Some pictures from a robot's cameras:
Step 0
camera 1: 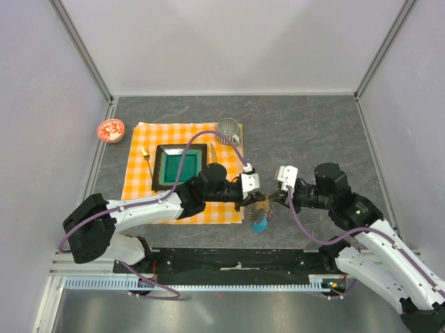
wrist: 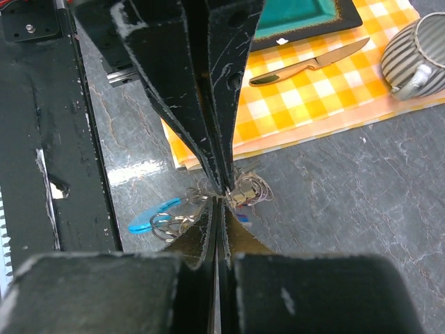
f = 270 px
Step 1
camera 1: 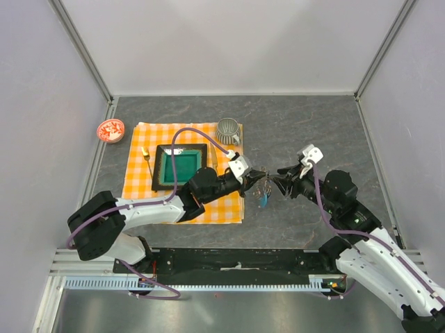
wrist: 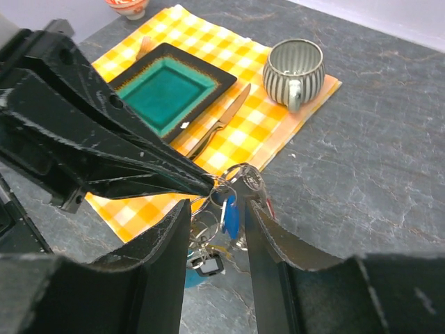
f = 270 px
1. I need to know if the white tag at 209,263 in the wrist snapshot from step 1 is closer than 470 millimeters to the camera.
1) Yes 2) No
1)
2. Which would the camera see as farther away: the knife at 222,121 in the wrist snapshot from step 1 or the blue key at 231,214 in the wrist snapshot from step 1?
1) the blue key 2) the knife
2)
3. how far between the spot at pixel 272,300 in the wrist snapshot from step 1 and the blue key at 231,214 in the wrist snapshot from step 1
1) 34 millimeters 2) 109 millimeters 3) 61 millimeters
2)
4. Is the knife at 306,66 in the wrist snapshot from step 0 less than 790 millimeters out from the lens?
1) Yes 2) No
1)
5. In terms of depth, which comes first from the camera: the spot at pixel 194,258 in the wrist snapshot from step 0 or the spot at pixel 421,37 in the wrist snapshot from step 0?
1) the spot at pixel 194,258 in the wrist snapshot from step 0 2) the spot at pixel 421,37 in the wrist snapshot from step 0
1)
